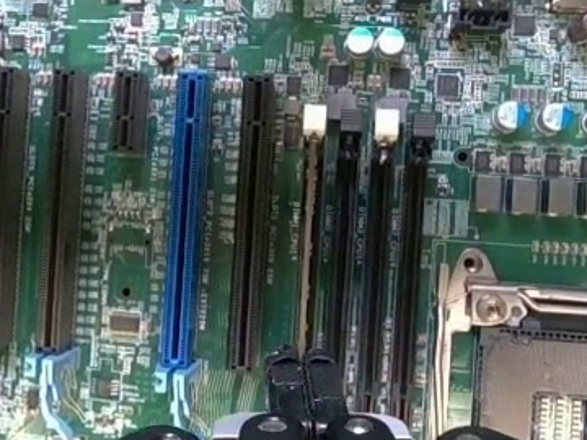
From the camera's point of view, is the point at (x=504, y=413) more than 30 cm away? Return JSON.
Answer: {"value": false}
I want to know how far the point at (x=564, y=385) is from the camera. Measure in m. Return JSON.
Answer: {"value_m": 0.196}
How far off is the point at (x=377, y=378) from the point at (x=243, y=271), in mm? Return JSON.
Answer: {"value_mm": 52}
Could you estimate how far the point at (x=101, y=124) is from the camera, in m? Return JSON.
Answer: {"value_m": 0.204}
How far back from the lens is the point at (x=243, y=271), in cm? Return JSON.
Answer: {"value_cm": 19.5}
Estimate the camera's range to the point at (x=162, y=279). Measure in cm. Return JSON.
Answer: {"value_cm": 20.5}
